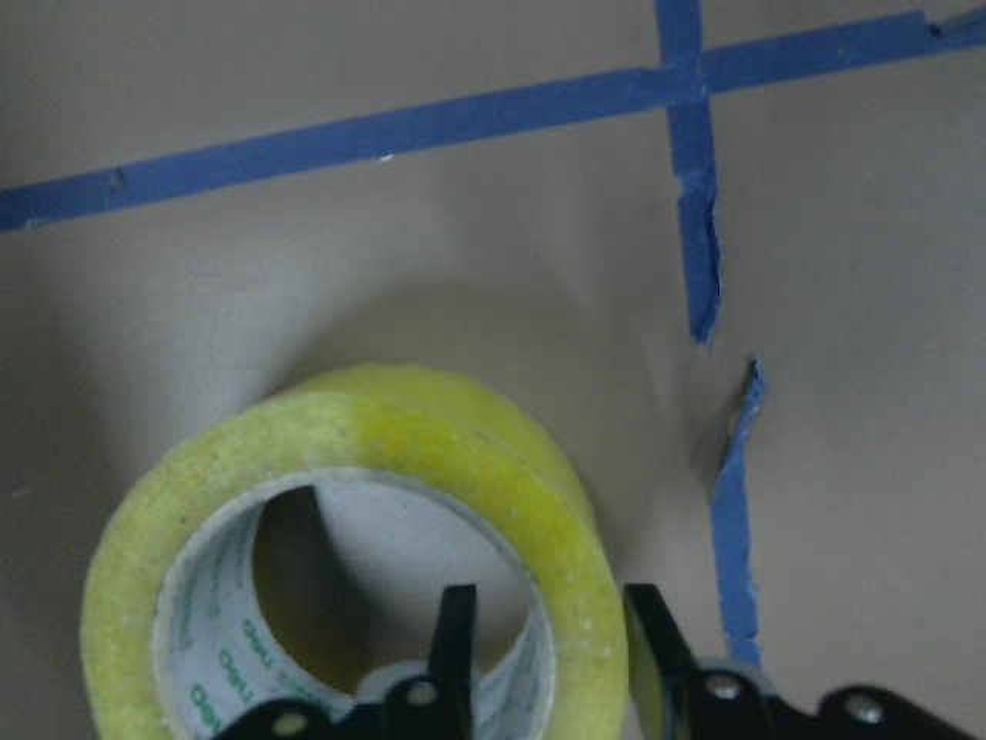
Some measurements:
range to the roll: 147mm
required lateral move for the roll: left
